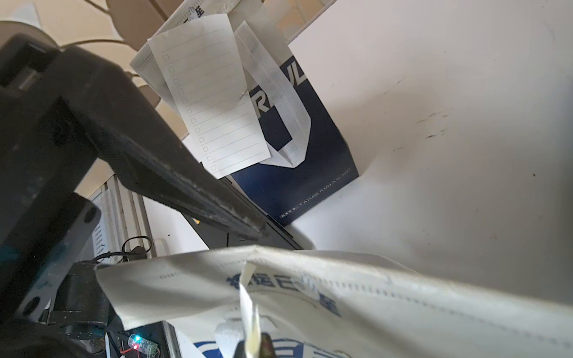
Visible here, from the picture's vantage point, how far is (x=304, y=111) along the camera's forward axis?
0.284 m

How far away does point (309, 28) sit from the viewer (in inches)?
21.76

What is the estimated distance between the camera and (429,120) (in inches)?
15.27

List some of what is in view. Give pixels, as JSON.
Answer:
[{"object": "blue bag", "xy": [452, 305]}, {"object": "receipt", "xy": [248, 296]}]

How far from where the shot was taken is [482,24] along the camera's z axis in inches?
16.48

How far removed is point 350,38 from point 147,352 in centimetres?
54.8

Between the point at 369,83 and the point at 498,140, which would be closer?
the point at 498,140

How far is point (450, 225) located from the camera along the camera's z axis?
32.9cm

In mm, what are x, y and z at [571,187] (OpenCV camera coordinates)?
(262, 9, 308)

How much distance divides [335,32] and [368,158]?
0.803 feet

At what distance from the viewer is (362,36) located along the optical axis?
0.490 m

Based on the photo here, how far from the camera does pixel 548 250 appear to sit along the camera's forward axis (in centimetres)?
29.2

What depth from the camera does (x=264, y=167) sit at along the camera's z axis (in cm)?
30.7

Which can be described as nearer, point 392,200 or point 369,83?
point 392,200

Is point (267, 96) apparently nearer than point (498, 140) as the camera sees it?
Yes

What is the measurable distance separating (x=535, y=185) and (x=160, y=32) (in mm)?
374

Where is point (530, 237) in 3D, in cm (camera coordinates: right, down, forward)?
(22.5, 5.3, 30.1)

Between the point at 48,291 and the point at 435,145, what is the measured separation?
38.9 cm
